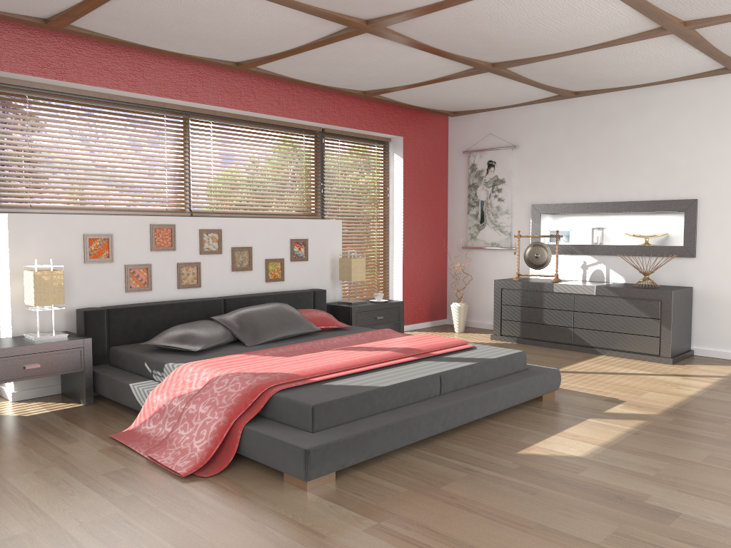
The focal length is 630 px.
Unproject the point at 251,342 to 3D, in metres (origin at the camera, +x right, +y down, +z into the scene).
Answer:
(-0.77, 0.47, 4.31)

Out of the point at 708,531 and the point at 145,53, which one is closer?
the point at 708,531

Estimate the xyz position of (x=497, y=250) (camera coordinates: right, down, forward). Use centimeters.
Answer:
(145, -26, 695)

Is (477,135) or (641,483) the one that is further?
(477,135)

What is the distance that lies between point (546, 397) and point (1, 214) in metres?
3.69

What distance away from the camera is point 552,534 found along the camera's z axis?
7.43ft

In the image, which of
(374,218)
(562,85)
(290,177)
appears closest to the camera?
(562,85)

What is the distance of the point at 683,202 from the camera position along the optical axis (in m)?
5.57

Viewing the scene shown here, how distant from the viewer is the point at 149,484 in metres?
2.71

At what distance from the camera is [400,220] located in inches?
270

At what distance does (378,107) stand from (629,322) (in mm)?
3188

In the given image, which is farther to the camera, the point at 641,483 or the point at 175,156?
the point at 175,156

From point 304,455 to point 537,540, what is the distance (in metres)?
0.96

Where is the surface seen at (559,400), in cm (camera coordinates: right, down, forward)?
(125, 82, 407)

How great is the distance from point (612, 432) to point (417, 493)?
139 cm

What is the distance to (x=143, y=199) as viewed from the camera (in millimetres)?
4915

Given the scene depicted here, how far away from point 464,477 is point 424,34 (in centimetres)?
279

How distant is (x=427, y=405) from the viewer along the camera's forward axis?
10.7 ft

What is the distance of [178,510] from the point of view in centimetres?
246

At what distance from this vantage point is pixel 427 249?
716 cm

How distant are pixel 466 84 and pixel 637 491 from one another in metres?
3.80

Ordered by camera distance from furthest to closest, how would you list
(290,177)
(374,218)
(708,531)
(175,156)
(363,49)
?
1. (374,218)
2. (290,177)
3. (175,156)
4. (363,49)
5. (708,531)

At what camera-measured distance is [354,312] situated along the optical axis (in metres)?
5.60
